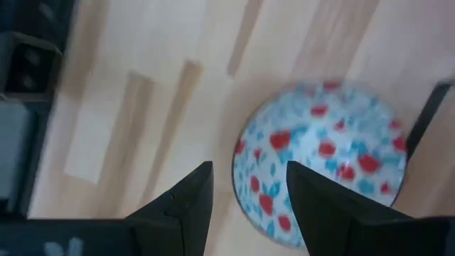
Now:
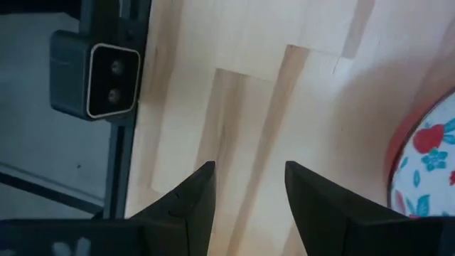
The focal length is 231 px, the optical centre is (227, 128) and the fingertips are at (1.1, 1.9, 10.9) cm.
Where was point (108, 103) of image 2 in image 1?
[23, 86]
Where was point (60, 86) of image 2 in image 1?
out of view
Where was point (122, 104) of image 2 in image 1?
[37, 90]
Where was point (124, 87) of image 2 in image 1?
[39, 75]
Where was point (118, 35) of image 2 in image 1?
[39, 30]
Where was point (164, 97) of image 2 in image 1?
[82, 90]
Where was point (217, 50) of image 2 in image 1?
[130, 55]
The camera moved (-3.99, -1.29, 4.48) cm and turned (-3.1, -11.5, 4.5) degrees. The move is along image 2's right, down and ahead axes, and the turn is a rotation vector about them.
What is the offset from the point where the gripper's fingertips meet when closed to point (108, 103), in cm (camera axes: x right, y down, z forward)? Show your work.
In image 1: (23, 86)
Lens distortion: small, but the parallax is too slight for a reliable depth
Depth ≈ 13.9 cm
Right of the camera = (x − centre x) × depth ÷ focal length = (108 − 227) × 13.9 ÷ 231 = -7.2 cm
Down from the camera = (y − centre y) × depth ÷ focal length = (103 − 128) × 13.9 ÷ 231 = -1.5 cm
From the fingertips = (right, down, depth) − fingertips = (-7.2, -1.5, 13.9) − (1.1, 1.9, 10.9) = (-8.3, -3.4, 3.0) cm
Is that point where the fingertips would close? no
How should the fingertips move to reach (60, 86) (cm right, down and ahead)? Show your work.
In image 1: out of view, so can't triangulate
Depth ≈ 12.3 cm
Right of the camera = (x − centre x) × depth ÷ focal length = (60 − 227) × 12.3 ÷ 231 = -8.9 cm
Down from the camera = (y − centre y) × depth ÷ focal length = (86 − 128) × 12.3 ÷ 231 = -2.2 cm
From the fingertips = (right, down, depth) − fingertips = (-8.9, -2.2, 12.3) − (1.1, 1.9, 10.9) = (-10.0, -4.1, 1.4) cm
Is that point where the fingertips would close? no
